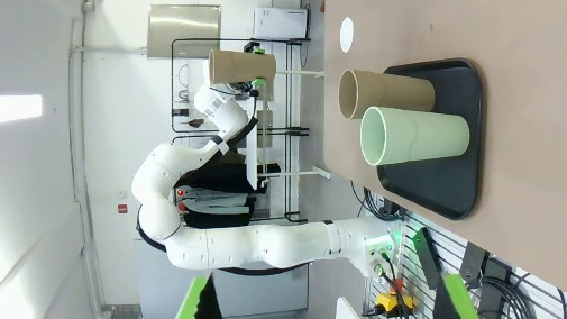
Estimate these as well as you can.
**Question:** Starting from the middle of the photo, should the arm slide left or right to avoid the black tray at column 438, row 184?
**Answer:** left

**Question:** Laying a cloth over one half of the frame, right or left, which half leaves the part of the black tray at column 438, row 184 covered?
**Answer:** right

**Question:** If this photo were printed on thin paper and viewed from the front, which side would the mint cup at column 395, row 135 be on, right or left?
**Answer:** right

